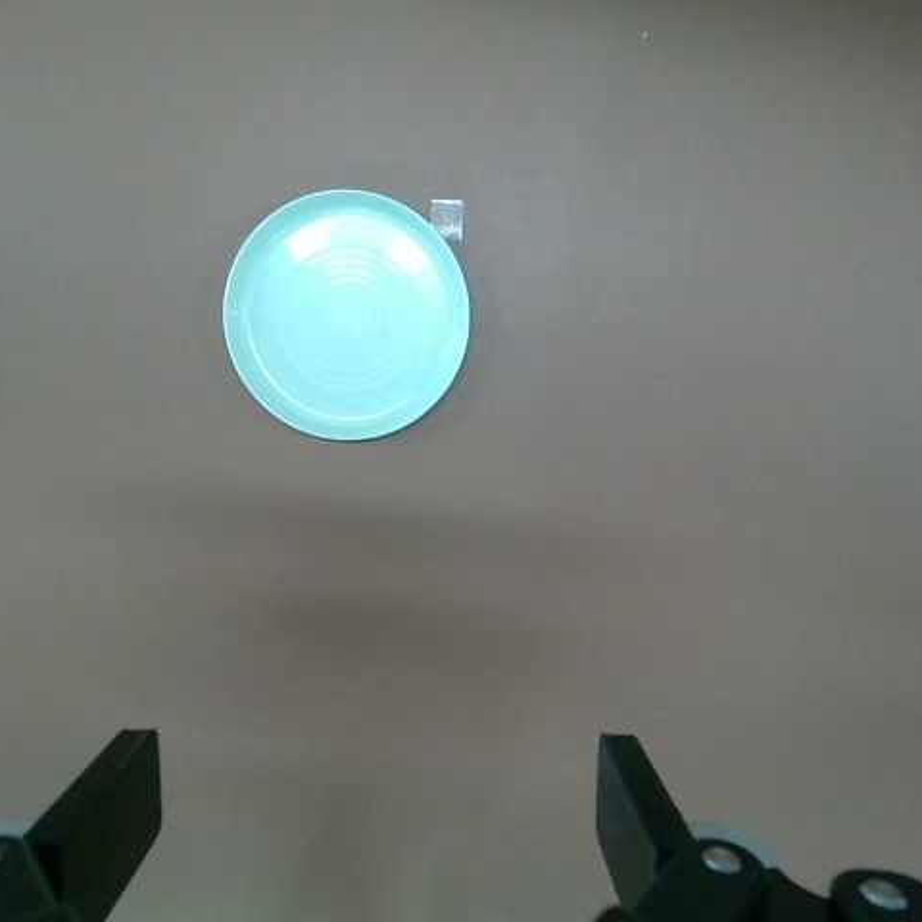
Left or right: where is the plate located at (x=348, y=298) relative to the jaws? Answer in JSON.
Answer: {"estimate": "left"}
Going 22 inches along the direction the fingers point: short of the plate still? Answer in JSON.
Answer: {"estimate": false}
camera image wise should i go up or down to be aiming at the plate
Answer in JSON.
Answer: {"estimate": "up"}
